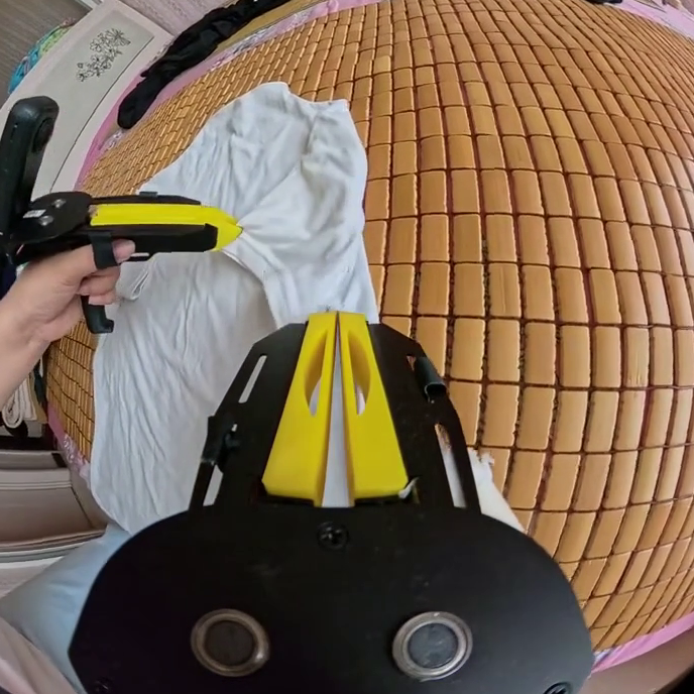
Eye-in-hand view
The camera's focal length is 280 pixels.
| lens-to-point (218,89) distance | 14 inches |
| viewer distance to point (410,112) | 8 inches |
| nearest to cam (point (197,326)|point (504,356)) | point (504,356) |
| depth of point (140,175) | 15 inches |
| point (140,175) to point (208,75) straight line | 11 inches |
